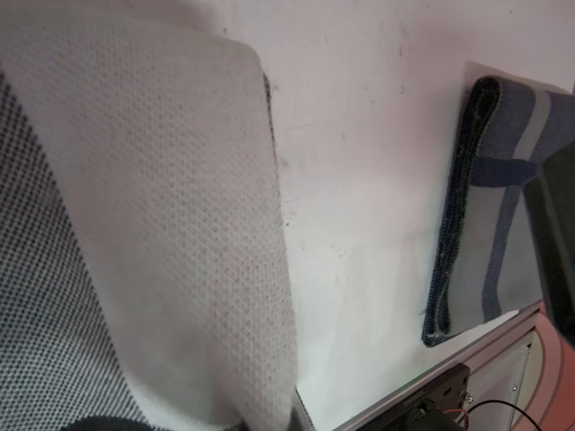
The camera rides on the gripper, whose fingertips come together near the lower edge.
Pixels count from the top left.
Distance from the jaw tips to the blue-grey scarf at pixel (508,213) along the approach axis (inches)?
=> It's 7.9 inches.
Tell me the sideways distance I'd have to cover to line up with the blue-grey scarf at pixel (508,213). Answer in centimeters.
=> Roughly 22.1 centimeters to the right for the blue-grey scarf at pixel (508,213).
